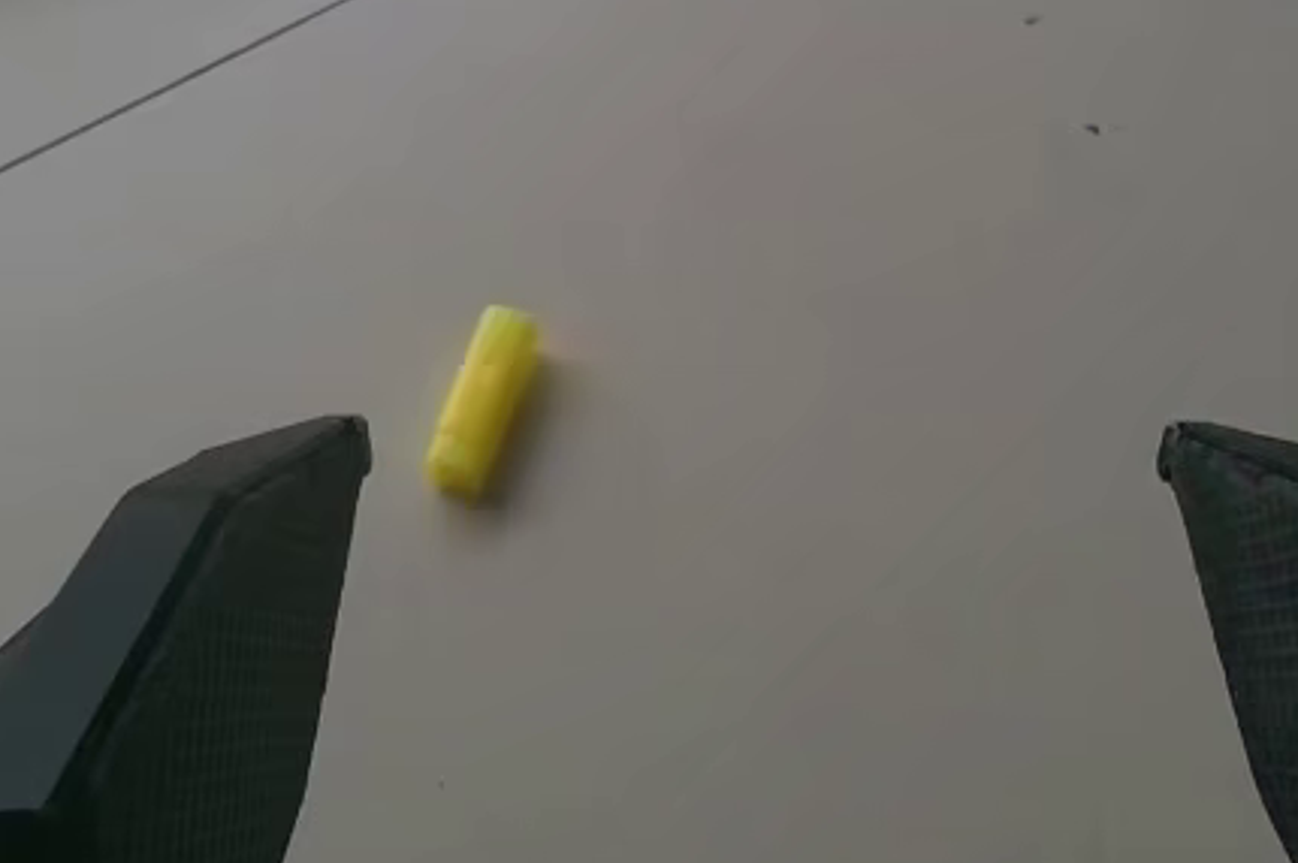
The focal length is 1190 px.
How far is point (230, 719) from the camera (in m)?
0.071
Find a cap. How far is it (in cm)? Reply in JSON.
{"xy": [484, 396], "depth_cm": 20.3}
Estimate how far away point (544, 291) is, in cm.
22.7
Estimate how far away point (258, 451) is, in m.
0.085
